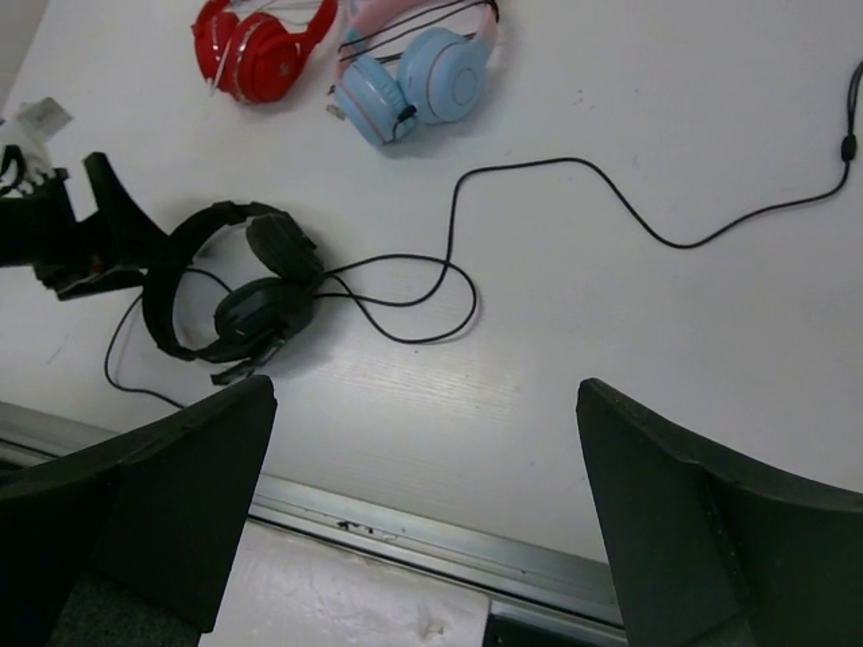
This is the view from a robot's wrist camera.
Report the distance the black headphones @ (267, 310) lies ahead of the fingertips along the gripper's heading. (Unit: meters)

Close to 0.221 m.

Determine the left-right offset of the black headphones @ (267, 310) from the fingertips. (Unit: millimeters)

It's 149 mm left.

